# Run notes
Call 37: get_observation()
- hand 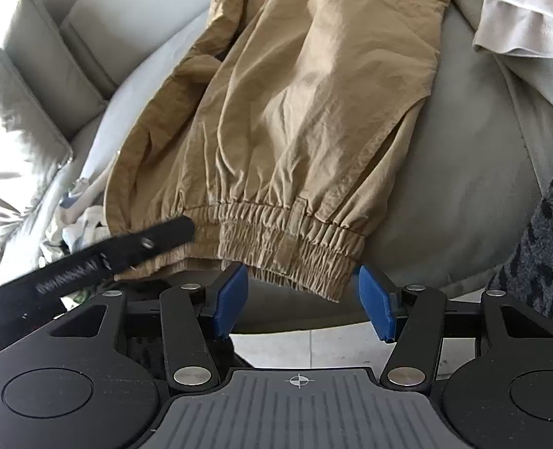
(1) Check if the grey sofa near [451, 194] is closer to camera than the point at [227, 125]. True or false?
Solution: True.
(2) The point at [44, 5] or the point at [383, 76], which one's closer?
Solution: point at [383, 76]
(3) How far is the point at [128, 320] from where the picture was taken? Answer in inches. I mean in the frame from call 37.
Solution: 3.4
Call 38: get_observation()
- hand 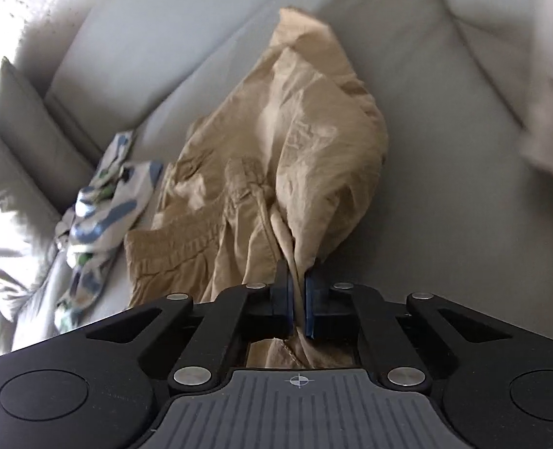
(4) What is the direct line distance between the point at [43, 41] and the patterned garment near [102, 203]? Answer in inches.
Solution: 25.3
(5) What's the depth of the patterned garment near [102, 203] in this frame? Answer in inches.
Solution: 20.5
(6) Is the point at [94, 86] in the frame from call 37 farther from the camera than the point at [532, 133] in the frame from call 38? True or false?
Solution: True.
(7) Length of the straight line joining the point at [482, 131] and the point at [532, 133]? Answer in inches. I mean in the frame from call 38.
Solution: 1.5
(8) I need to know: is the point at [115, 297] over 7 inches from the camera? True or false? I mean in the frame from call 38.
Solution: True.
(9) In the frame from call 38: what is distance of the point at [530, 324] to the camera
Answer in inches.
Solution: 5.3
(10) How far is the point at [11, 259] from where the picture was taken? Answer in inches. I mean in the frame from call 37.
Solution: 46.1
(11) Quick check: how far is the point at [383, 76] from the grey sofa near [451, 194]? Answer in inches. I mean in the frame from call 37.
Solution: 4.0
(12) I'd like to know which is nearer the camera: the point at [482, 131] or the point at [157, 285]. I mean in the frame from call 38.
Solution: point at [482, 131]
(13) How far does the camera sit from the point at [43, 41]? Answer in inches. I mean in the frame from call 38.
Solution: 29.5
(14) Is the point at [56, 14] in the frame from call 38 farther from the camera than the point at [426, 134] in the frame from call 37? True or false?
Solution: True.
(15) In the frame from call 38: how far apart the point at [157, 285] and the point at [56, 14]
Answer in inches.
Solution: 34.7
